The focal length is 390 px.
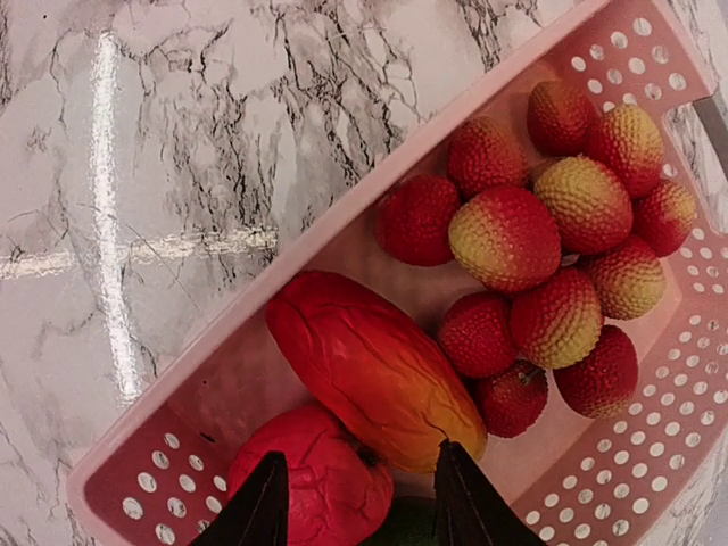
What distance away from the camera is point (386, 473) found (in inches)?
5.50

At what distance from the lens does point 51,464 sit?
0.523ft

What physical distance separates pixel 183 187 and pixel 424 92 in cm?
12.1

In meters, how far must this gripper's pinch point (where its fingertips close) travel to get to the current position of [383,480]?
0.052

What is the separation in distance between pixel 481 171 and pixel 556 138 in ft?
0.156

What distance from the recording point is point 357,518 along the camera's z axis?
118 mm

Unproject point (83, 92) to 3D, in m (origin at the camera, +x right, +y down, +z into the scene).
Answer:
(-0.135, -0.088, 0.148)

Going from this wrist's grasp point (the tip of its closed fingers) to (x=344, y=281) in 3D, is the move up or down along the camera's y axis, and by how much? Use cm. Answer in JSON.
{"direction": "up", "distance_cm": 4.8}

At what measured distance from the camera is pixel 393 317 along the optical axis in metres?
0.140

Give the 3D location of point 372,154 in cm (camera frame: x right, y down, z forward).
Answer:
(0.8, -5.3, 17.3)

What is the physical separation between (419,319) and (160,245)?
124 mm

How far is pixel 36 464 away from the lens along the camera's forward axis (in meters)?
0.158

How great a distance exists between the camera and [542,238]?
11.7cm

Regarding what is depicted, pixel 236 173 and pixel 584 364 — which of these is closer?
pixel 584 364

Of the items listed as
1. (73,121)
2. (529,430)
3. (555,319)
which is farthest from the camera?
(529,430)

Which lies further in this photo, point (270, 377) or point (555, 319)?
point (270, 377)

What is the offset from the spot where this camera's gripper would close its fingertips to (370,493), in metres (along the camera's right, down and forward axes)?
(0.004, 0.028, 0.031)

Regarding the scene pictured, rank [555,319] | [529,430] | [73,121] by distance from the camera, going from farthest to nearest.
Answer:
[529,430] → [73,121] → [555,319]

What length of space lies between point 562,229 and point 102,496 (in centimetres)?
17.8

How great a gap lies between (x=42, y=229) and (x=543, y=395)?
25.2cm

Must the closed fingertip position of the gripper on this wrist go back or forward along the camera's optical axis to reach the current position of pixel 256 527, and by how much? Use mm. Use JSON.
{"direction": "back", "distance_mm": 28}

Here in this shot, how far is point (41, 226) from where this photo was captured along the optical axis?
0.494ft

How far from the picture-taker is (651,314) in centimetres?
20.5

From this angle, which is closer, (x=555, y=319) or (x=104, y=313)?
(x=555, y=319)

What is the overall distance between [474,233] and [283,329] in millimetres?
72

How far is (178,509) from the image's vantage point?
0.383 ft

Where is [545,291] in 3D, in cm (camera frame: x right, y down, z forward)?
(6.6, 0.8, 12.6)
